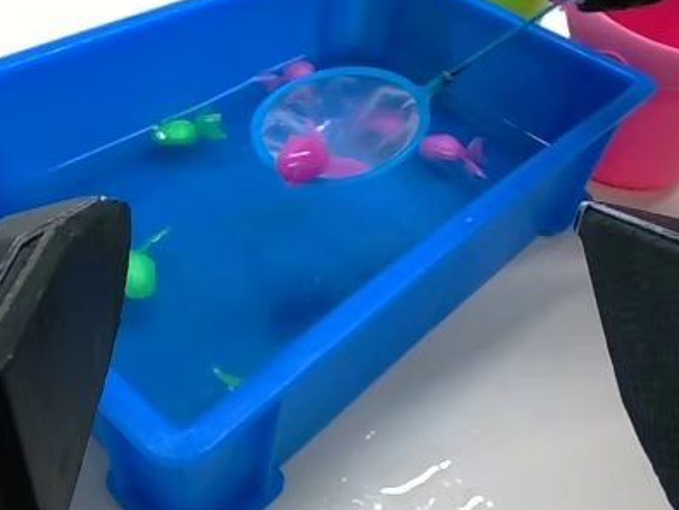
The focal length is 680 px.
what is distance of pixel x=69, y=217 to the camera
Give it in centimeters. Around 7.8 centimeters.
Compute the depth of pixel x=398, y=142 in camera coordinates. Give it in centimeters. Around 29.4 centimeters.
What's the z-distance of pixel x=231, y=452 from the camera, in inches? Around 7.3 inches.
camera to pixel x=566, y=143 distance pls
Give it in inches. Around 10.6 inches.
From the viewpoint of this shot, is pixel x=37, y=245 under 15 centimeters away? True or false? True.
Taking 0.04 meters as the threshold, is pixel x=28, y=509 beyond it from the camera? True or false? True.
